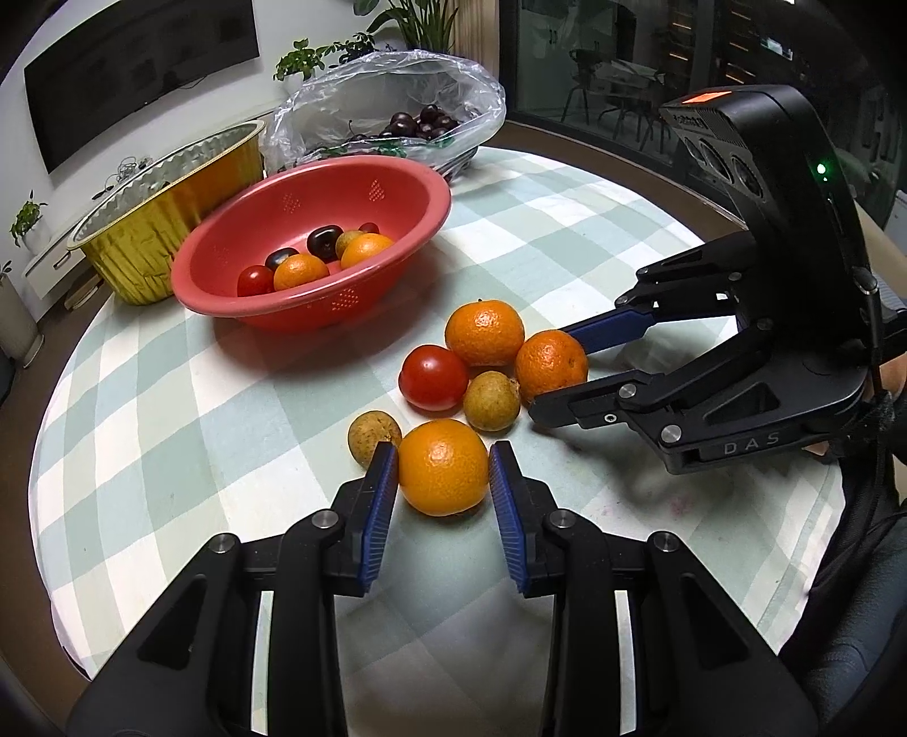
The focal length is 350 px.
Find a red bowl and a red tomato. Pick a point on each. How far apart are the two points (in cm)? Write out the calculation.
Red bowl: pixel (401, 195), depth ≈ 24.7 cm
Red tomato: pixel (432, 380), depth ≈ 15.6 cm
Gap across the image ≈ 13.9 cm
Depth gap = 24.7 − 15.6 = 9.1 cm
Total distance = √(gap across the image² + depth gap²) = √(13.9² + 9.1²) = 16.6 cm
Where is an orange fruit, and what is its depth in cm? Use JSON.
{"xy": [442, 456], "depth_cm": 11.7}
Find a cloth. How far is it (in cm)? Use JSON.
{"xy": [184, 428], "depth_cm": 16.7}
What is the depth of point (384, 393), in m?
0.181
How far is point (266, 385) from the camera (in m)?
0.186
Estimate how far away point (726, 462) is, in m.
0.081
